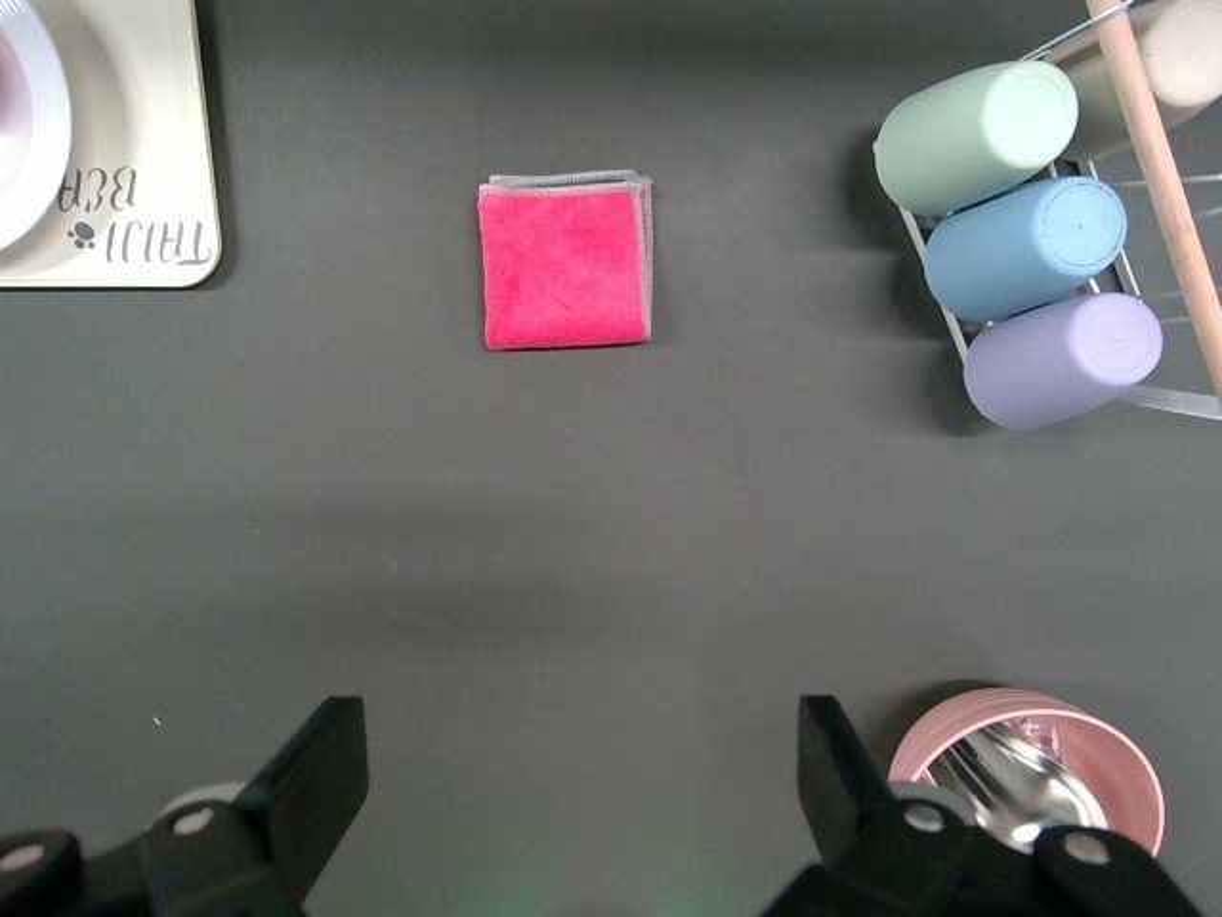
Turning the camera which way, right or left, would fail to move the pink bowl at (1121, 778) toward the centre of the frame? left
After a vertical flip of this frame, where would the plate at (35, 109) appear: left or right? left
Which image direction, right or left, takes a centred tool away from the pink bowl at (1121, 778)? left
